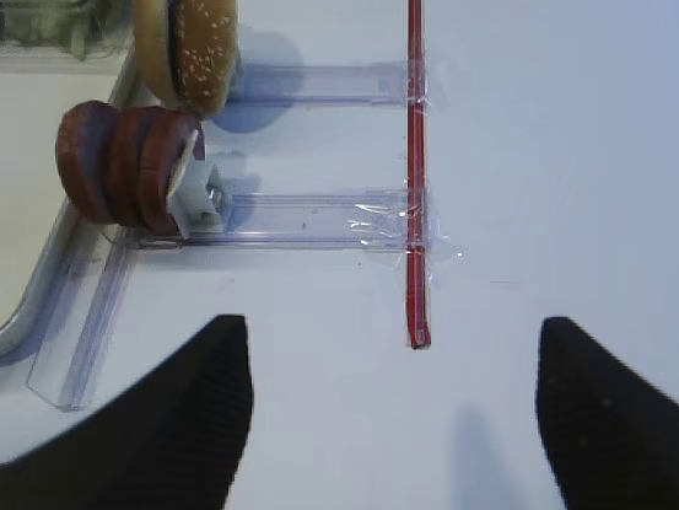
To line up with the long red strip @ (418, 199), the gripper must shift right.
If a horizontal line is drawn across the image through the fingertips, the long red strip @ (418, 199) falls above it.
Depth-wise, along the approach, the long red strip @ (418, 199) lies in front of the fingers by 0.233 m.
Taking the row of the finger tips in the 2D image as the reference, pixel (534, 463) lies below it.
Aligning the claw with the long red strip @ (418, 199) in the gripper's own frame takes 0.015 m right and 0.059 m down.
